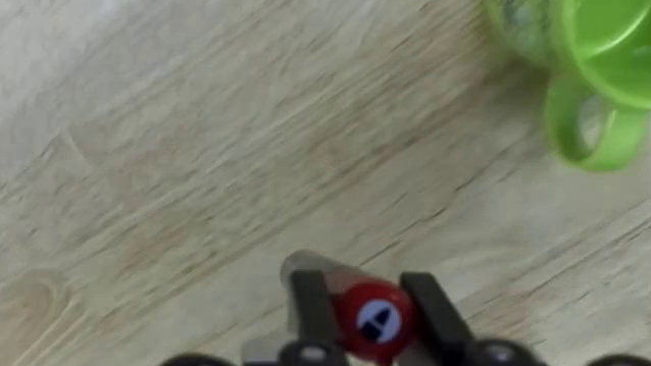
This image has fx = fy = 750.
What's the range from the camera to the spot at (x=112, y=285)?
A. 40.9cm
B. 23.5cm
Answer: A
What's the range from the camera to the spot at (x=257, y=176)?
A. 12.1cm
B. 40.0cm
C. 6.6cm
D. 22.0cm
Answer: B
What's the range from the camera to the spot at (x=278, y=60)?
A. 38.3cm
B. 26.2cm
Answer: A
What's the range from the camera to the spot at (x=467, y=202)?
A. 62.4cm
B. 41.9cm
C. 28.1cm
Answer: B
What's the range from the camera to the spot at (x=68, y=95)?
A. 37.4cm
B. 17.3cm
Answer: A
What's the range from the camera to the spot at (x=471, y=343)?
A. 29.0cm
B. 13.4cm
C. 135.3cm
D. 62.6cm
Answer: B
